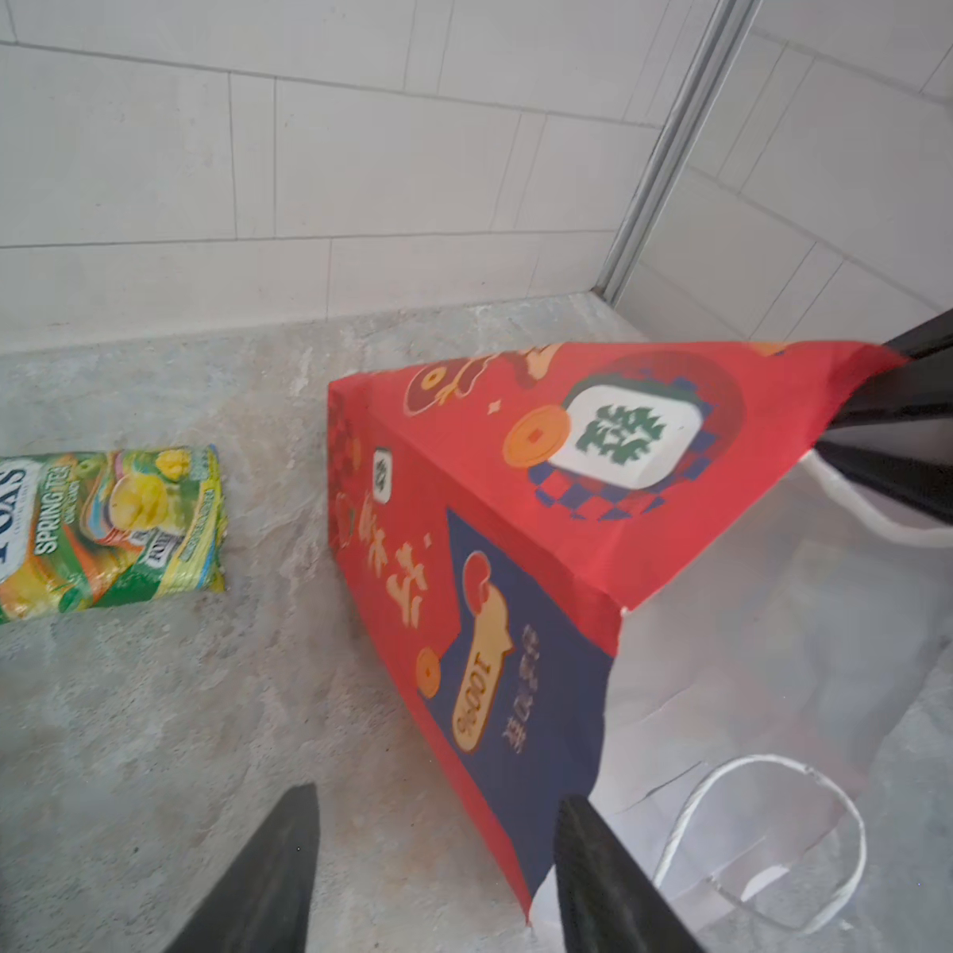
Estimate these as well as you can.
Input: In this picture, the green packet located at (82, 530) is left of the gripper or right? Reply in plain English.
Output: Left, I think.
Input: Is the green packet located at (82, 530) beyond where the jaws end up after a 0.09 metres advance along their pointing direction?
Output: Yep.
